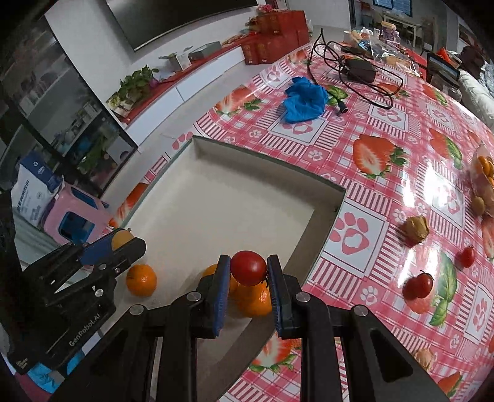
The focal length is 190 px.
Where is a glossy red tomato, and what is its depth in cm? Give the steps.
Location: (247, 265)
Opposite edges: (248, 250), (248, 286)
Span in the image = 286 - 250 = 36 px
True span: about 2.2 cm
Depth = focal length * true span / span in the image = 190 * 2.2 / 36 = 11.6 cm
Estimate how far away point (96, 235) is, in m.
0.904
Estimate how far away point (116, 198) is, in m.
1.121
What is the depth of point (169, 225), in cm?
22.5
